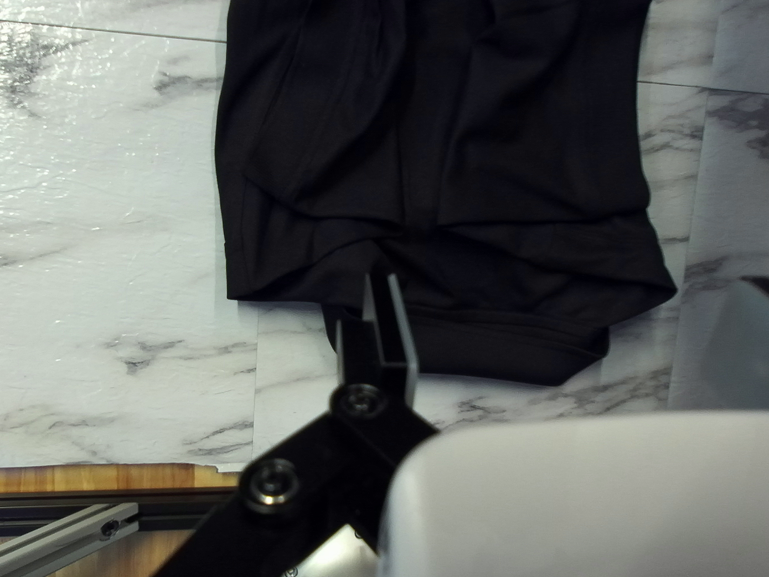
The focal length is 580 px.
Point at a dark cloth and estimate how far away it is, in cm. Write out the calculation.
Pixel: (429, 158)
Opposite edges: (218, 184), (646, 184)
Span in pixels = 646 - 218 = 428 px
Physical span ≈ 27.8 cm
Depth = focal length × physical span / span in pixels = 580 × 27.8 / 428 = 37.7 cm
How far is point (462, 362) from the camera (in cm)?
37.3
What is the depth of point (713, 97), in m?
0.409
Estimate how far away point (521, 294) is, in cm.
38.8
